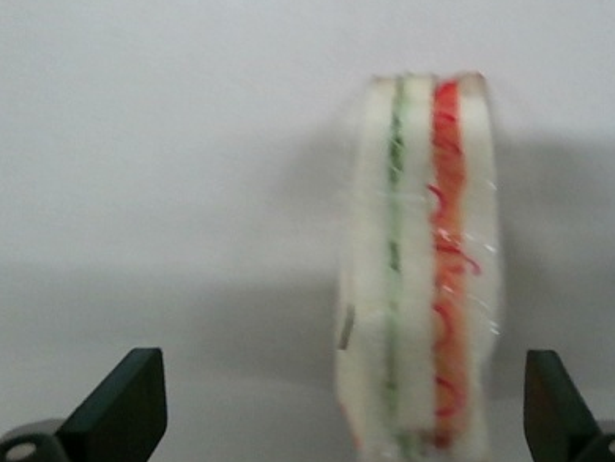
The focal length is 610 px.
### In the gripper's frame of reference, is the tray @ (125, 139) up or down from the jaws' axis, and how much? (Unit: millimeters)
Go 45 millimeters up.

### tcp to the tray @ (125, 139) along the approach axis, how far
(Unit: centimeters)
The tray @ (125, 139): 10.7 centimeters.

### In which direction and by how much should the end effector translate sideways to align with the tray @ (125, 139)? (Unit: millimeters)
103 millimeters to the left, more or less.

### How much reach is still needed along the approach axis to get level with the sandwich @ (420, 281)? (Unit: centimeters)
Approximately 4.1 centimeters.

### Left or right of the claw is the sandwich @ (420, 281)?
Going by the photo, right.

